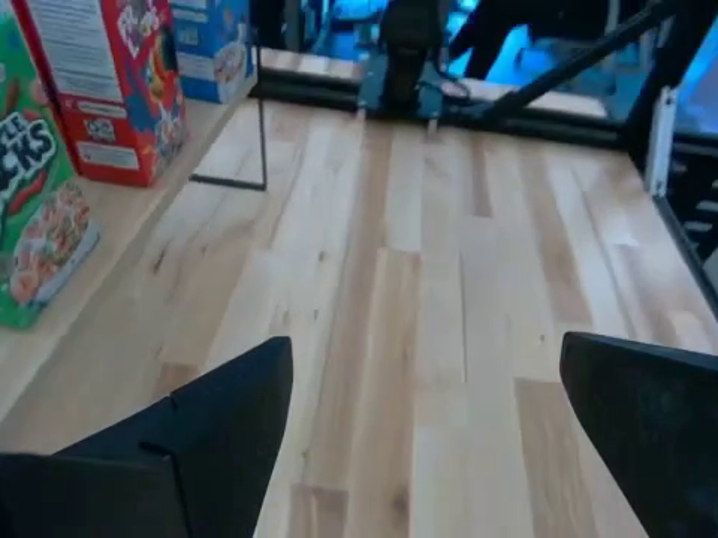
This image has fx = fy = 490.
Determine the distance from the spot at (459, 513) to the spot at (470, 443). (in centimeters) About 5.5 cm.
Tell me how far it is between the spot at (660, 481) and the spot at (510, 287). (in centimeters) Somewhere around 44.5 cm.
Which object lies further away from the lens, the spot at (446, 196) or the spot at (415, 378)? I'd go with the spot at (446, 196).
What depth does the camera see the spot at (459, 513) at in centimeters? It's about 33.6 cm away.
Which one's nearer, the spot at (510, 287) or the spot at (525, 378)? The spot at (525, 378), I think.
